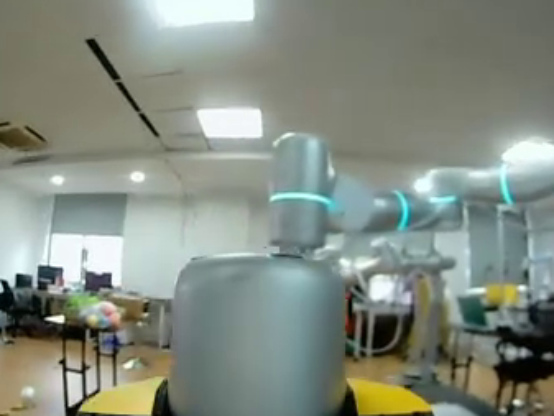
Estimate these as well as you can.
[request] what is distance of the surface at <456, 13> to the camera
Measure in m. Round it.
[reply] 1.81 m
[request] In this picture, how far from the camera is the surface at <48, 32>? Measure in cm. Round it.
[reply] 183 cm
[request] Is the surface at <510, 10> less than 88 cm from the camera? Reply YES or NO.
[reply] NO
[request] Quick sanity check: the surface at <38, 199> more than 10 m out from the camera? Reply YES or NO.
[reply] NO
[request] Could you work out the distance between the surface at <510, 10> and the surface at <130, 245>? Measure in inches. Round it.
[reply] 227 in
